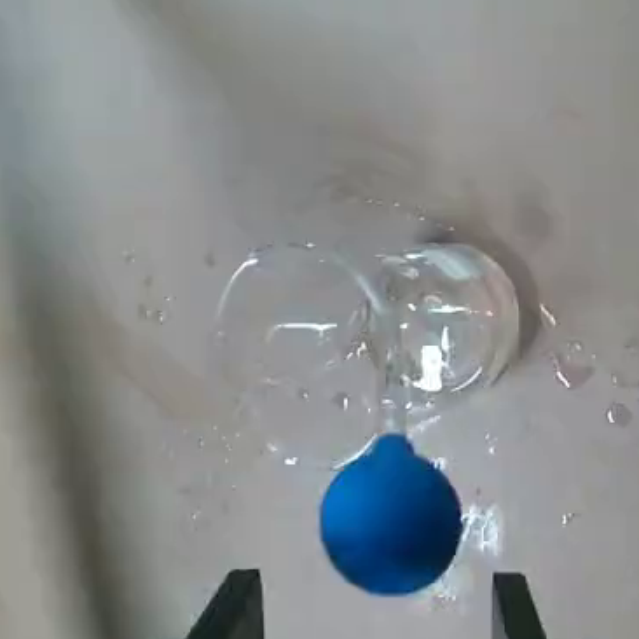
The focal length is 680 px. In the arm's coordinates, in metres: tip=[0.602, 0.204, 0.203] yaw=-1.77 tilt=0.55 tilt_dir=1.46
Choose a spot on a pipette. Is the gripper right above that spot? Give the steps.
Pipette: at (390, 519)
Where the gripper would land: (381, 597)
Gap right in the image ~ 0.002 m
Gap up in the image ~ 0.020 m
Image right, in the arm's axes = (cos(yaw), sin(yaw)) = (cos(-1.77), sin(-1.77)) = (-0.198, -0.980)
Image up, in the arm's axes = (-sin(yaw), cos(yaw)) = (0.980, -0.198)
Move = gap right * image right + gap up * image up = 0.002 * (-0.198, -0.980) + 0.020 * (0.980, -0.198) = (0.019, -0.006) m
New position = tip + move = (0.602, 0.204) + (0.019, -0.006) = (0.621, 0.198) m
Distance to move = sqrt(0.019**2 + (-0.006)**2) = 0.01992 m
Lined up (within 0.02 m)? 0.01992 < 0.02, so yes
